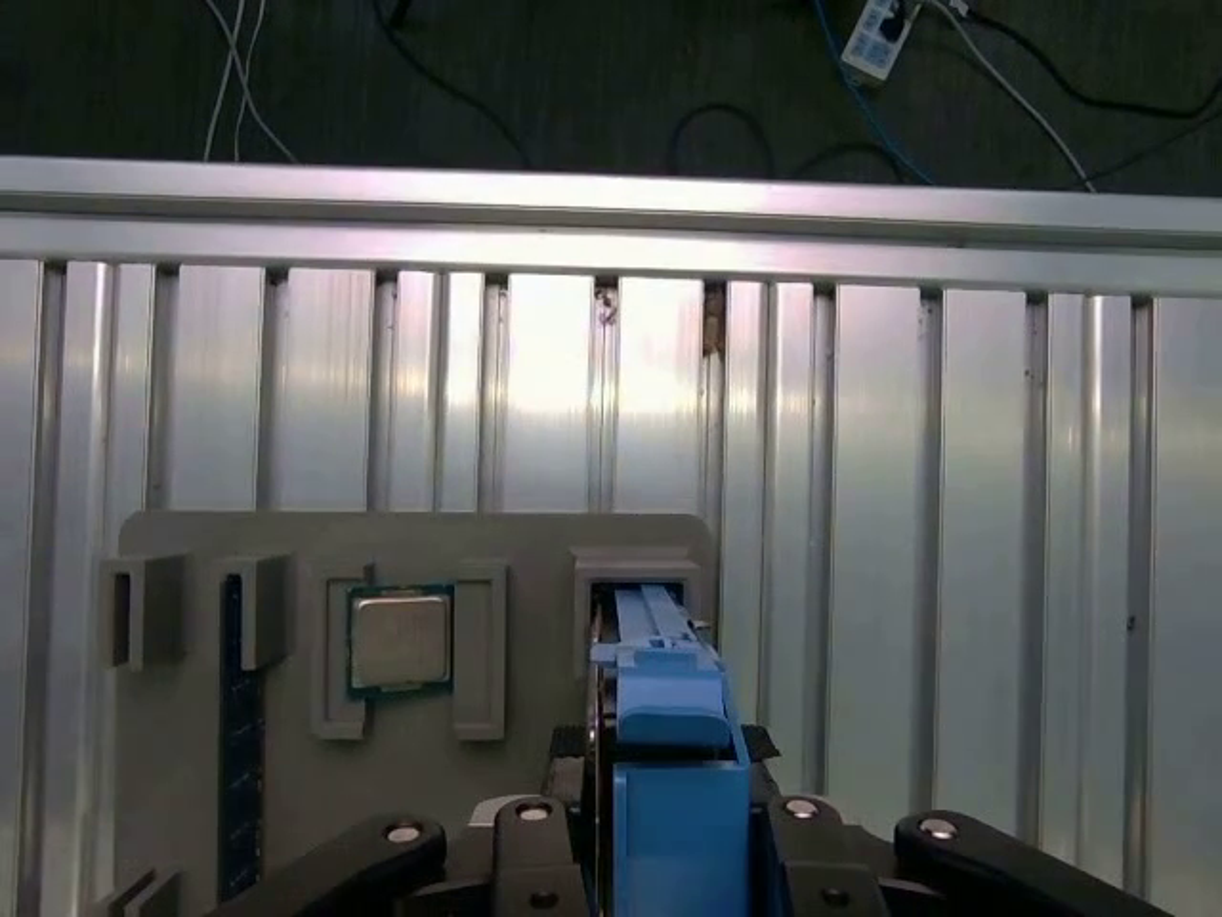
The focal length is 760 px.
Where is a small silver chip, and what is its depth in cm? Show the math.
Pixel: (401, 629)
Endpoints: (350, 640), (449, 640)
Size in pixels = 449 - 350 = 99 px
Real size: about 3.2 cm
Distance from the camera = focal length * real size / size in pixels = 760 * 3.2 / 99 = 24.6 cm
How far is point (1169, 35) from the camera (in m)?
1.150
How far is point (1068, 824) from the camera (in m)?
0.276
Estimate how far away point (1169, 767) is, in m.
0.277
